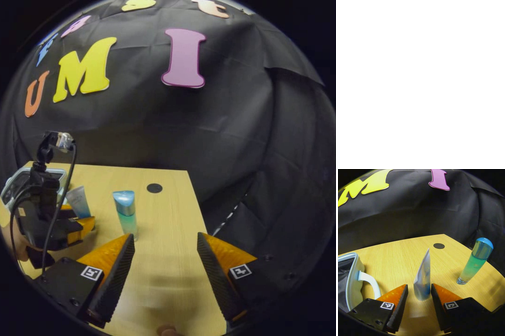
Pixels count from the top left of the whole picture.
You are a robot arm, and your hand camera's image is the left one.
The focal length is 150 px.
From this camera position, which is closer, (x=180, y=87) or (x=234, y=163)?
(x=180, y=87)

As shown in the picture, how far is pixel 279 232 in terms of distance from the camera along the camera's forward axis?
1.619 ft

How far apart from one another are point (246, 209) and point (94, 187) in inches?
30.98

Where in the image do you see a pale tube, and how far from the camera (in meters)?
[79, 201], 0.266 meters

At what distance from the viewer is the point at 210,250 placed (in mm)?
100

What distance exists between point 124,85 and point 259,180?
2.587 feet

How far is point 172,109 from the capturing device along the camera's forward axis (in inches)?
19.91

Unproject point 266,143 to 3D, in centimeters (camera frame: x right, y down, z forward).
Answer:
(47.5, -13.7, 58.6)

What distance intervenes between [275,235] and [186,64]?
0.94 metres

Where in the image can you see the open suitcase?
(16,184)

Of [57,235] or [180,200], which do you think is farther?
[180,200]

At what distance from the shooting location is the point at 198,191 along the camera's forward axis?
0.69 meters

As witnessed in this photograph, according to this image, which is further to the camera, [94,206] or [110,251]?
[94,206]

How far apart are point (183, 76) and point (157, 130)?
255 millimetres

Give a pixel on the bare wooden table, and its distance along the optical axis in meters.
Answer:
[170,261], 0.263 meters

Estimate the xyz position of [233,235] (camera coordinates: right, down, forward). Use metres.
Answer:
(0.434, 0.502, 0.810)

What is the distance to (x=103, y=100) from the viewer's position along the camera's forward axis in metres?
0.48

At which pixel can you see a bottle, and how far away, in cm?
(126, 214), 24.7 cm

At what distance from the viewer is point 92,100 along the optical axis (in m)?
0.48

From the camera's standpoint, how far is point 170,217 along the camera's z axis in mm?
391

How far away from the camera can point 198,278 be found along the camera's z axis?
8.67 inches
